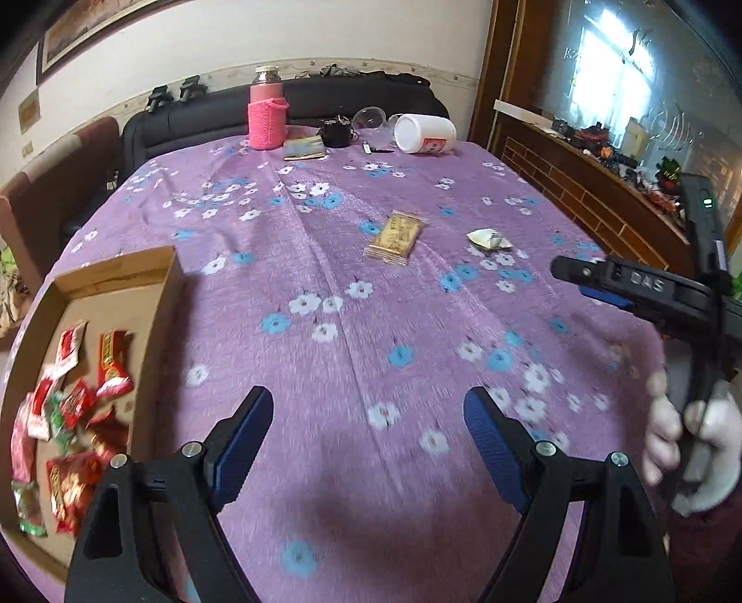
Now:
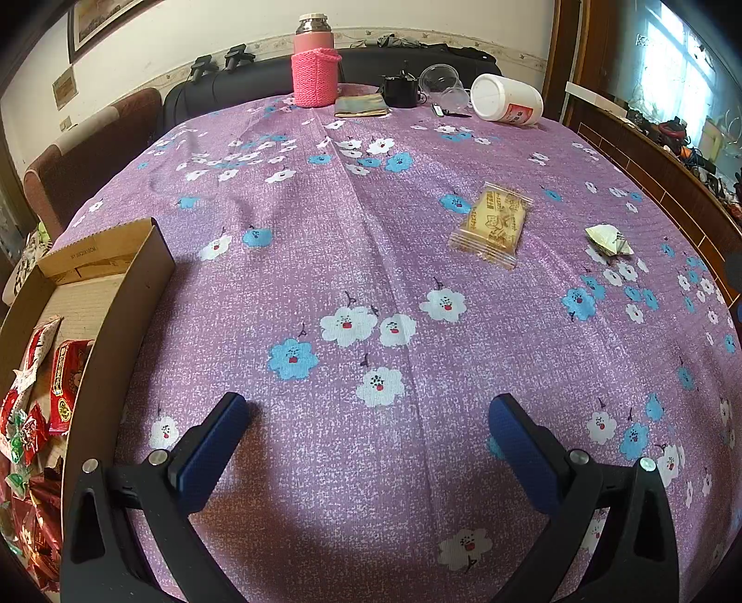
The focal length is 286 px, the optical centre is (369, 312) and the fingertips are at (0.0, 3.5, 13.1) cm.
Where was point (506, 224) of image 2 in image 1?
[402, 238]
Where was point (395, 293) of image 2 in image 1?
[330, 285]
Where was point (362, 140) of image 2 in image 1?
[306, 184]
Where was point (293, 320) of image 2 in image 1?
[272, 304]
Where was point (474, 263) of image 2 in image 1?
[379, 265]
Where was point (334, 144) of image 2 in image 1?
[286, 188]
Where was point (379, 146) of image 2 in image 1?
[318, 189]
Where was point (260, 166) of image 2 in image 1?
[233, 206]
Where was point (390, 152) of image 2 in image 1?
[326, 193]
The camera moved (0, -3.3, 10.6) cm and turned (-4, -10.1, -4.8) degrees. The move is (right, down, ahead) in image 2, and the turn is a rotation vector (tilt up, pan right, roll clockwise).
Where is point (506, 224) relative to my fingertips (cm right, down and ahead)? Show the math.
Match in image 1: (402, 238)
Lens distortion: too large to triangulate
Depth by eye ≈ 17.3 cm
Right of the camera ≈ 9.4 cm
Down from the camera ≈ -6.0 cm
Offset = (right, down, depth) - fingertips = (9.4, -6.0, 17.3) - (0.0, 3.5, 13.1) = (9.4, -9.5, 4.2) cm
Is that point where the fingertips would close? no
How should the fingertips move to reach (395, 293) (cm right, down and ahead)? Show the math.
Match in image 1: (330, 285)
Lens distortion: small
Without the rotation = (330, 285) rotated by (4, 10.1, 4.8) degrees = (384, 264)
Shift in y = 264 - 293 = -29 px
Pixels from centre = 264 - 312 = -48 px
Depth = (focal length * move down - pixels from centre * move ahead) / shift = (286 * (-3.3) - (-48) * 10.6) / (-29) = (-943.8 - (-508.8)) / (-29) = -435 / (-29) = 15.0 cm
Right of the camera = (x - centre x) * depth / focal length = (395 - 369) * 15.0 / 286 = 1.4 cm
Down from the camera = (y - centre y) * depth / focal length = (293 - 312) * 15.0 / 286 = -1.0 cm
Offset = (right, down, depth) - fingertips = (1.4, -1.0, 15.0) - (0.0, 3.5, 13.1) = (1.4, -4.5, 1.9) cm
Is that point where the fingertips would close? no
